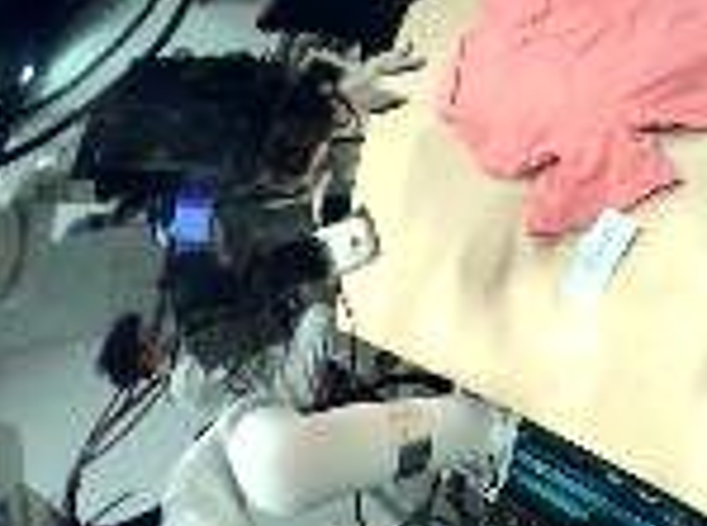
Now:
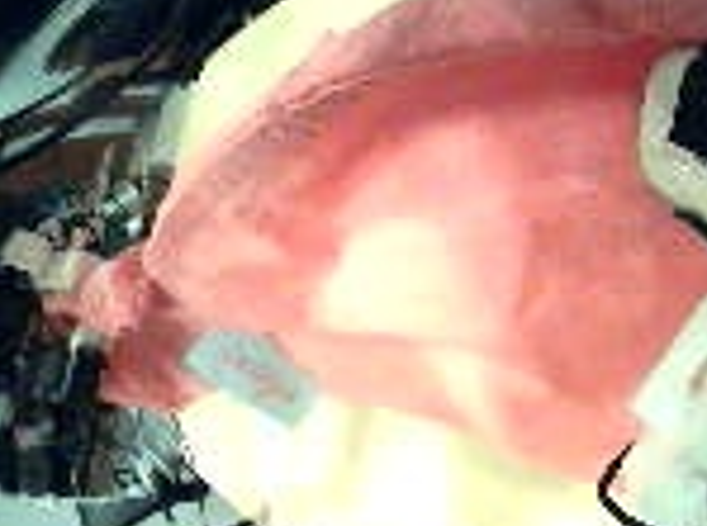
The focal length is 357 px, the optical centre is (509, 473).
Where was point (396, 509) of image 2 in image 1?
[607, 261]
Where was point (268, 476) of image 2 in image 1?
[449, 286]
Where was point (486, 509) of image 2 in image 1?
out of view
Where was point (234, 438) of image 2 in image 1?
[417, 262]
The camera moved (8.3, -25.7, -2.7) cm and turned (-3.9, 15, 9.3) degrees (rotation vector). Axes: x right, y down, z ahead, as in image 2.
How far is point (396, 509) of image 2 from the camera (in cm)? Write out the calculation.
Match in image 1: (607, 261)
Lens distortion: too large to triangulate
Depth ~ 31.9 cm
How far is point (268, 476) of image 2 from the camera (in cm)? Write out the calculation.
Match in image 1: (449, 286)
Lens distortion: too large to triangulate
Depth ~ 41.2 cm
